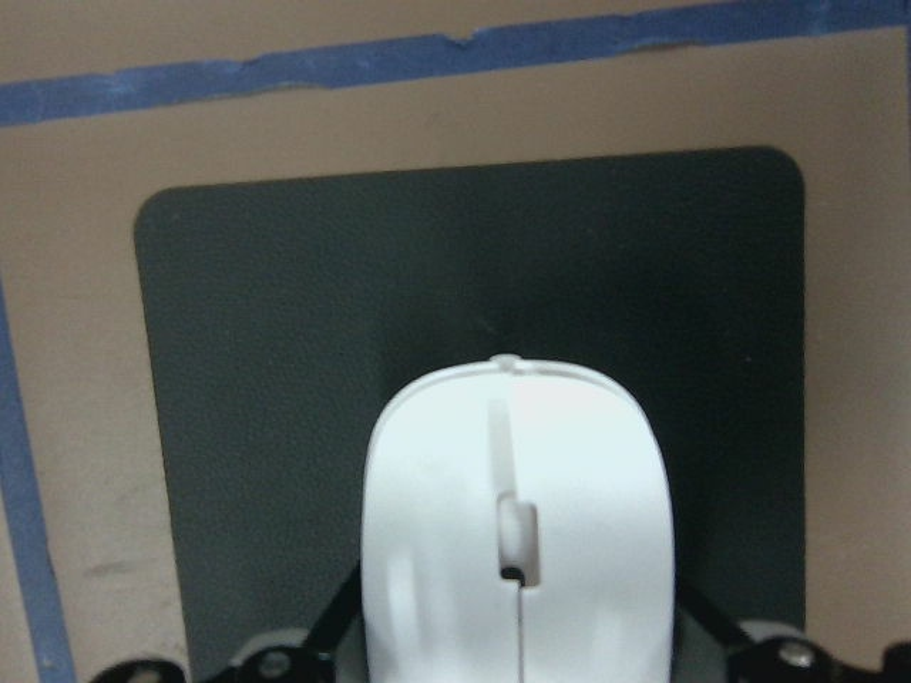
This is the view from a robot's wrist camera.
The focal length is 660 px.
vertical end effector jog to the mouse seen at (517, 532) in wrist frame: 2.7cm up.
